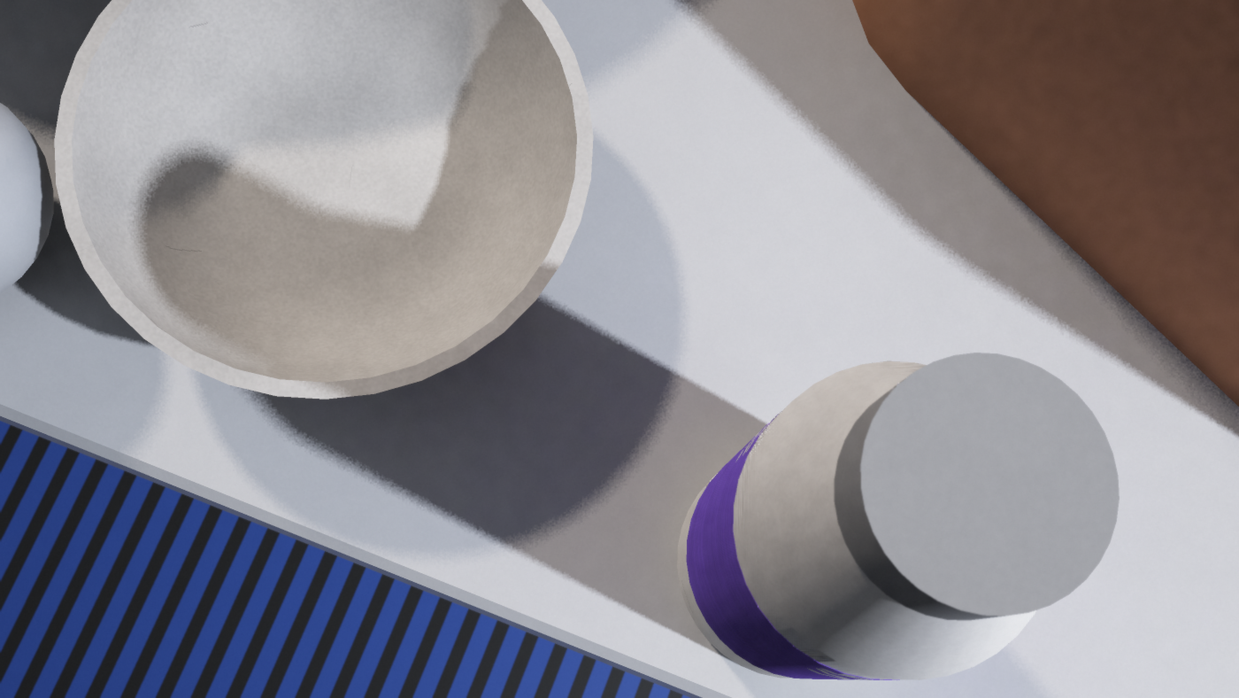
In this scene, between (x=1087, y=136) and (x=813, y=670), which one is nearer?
(x=813, y=670)

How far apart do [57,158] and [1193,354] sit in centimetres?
22.4

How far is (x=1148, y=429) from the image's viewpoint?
0.908 feet

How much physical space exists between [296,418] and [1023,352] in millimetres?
147

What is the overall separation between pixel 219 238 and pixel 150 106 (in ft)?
0.092

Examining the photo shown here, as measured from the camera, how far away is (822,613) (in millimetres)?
177

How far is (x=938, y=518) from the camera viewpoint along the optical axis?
0.153 m

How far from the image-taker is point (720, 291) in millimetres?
276

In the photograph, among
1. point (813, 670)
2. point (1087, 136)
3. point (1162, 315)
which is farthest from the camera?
point (1162, 315)

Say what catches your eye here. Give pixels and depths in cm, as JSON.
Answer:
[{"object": "bottle", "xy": [900, 521], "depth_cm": 15.2}]

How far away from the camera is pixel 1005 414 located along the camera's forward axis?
6.14 inches

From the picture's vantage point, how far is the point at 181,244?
0.855 ft

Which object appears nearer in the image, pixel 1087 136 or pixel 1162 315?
pixel 1087 136

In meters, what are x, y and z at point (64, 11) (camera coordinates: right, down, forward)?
(-0.114, -0.069, 0.279)

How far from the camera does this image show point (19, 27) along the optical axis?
0.911 ft

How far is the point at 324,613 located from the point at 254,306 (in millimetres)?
959

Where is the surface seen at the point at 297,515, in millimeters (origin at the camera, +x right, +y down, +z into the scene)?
(-61, 32, 259)

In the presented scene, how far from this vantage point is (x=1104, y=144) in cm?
25.1
